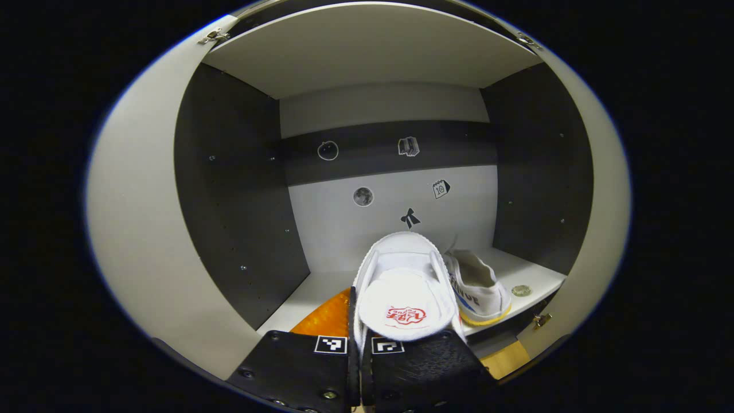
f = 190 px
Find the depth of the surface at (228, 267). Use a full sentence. Looking through the camera, the surface at (228, 267) is about 15.8 centimeters away.
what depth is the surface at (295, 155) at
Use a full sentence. The z-distance from the camera to the surface at (295, 155) is 34.6 centimeters.
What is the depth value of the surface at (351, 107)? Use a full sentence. The estimated depth of the surface at (351, 107) from the camera is 32.1 centimeters.
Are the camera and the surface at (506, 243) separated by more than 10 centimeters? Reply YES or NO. YES
